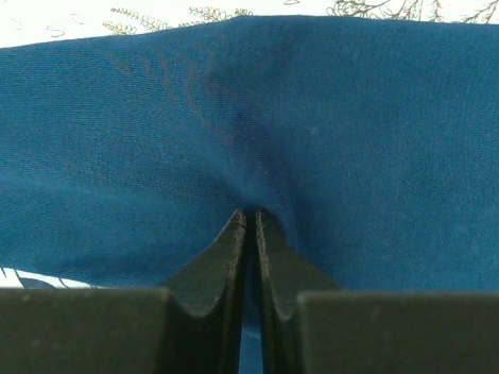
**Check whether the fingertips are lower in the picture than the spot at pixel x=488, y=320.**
No.

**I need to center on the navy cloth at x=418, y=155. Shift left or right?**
Right.

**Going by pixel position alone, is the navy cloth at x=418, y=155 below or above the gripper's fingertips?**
Above.

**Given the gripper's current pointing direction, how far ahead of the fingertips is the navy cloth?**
Approx. 0.7 cm.

